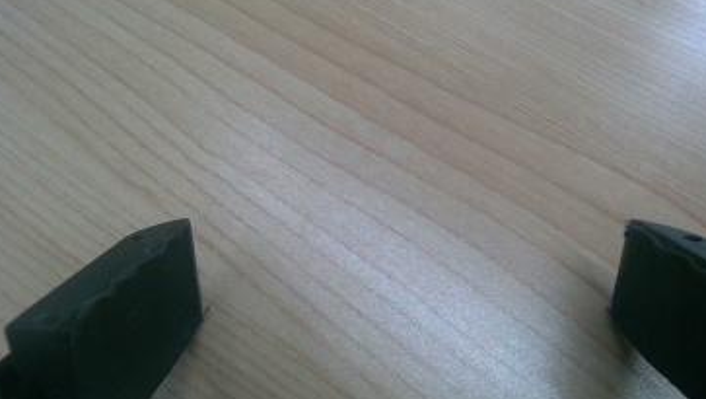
> Depth of the spot at pixel (596, 115) from the viewer? Measure in centimeters. Format: JSON
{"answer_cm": 11.9}
> Answer this for the image: the spot at pixel (699, 92) closer to the camera than the spot at pixel (526, 355)? Format: JSON
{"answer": false}
> The spot at pixel (131, 94) or the spot at pixel (117, 281), which one's closer? Format: JSON
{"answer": "spot at pixel (117, 281)"}
